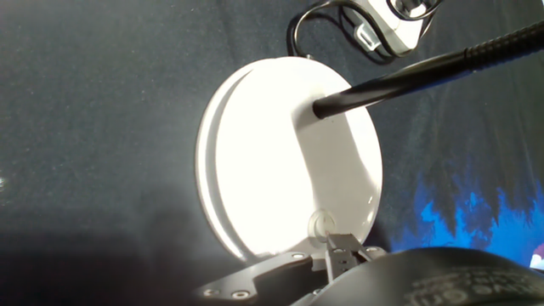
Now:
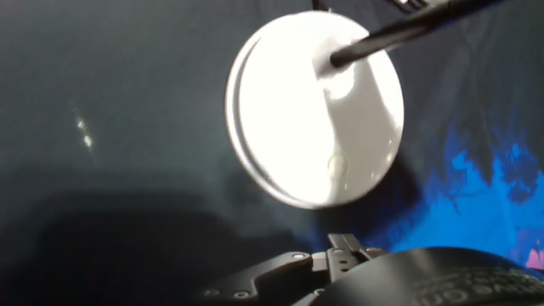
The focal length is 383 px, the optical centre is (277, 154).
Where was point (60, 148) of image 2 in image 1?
out of view
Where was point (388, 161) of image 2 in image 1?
[369, 219]
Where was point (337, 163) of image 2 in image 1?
[322, 220]
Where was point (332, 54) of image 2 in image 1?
[316, 103]
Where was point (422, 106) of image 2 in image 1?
[393, 157]
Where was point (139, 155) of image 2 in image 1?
[90, 221]
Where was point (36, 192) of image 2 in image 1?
out of view
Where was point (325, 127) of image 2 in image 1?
[308, 182]
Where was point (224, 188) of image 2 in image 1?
[193, 256]
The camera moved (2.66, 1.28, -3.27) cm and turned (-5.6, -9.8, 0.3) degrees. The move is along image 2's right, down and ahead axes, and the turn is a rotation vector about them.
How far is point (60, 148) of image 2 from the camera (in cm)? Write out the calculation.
Match in image 1: out of view, so can't triangulate
Estimated depth: about 21.4 cm
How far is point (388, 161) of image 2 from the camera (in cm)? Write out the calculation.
Match in image 1: (369, 219)
Lens distortion: small
Without the rotation = (369, 219) rotated by (5.6, 9.8, -0.3) degrees = (441, 183)
Parallax in x = 441 - 388 = 53 px
Pixels from centre = 441 - 277 = 164 px
Depth = (focal length * move right - pixels from centre * move ahead) / parallax = (383 * 2.66 - 164 * (-3.27)) / 53 = (1018.78 - (-536.28)) / 53 = 1555.06 / 53 = 29.3 cm
